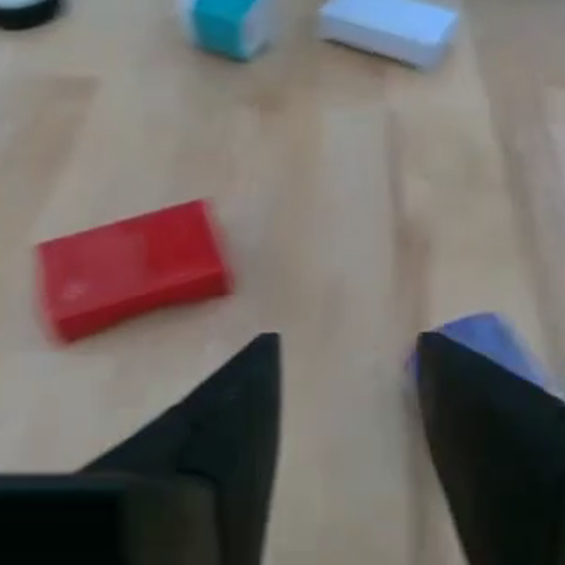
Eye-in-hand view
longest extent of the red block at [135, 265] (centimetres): 5.9
